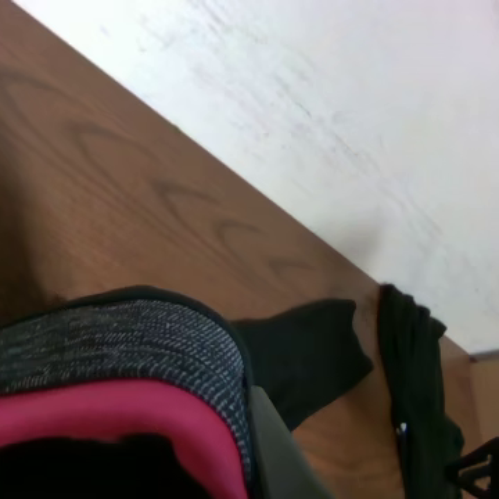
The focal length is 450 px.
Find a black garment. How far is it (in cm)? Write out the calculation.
Location: (309, 361)
Endpoints: (293, 309), (321, 407)
Apparent size = √((321 - 293)² + (407 - 309)²) = 102 px
True size ≈ 13.5 cm
Distance from the camera = focal length × true size / apparent size = 450 × 13.5 / 102 = 59.6 cm
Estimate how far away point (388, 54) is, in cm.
46.5
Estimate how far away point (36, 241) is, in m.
0.388
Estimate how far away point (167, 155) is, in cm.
54.0
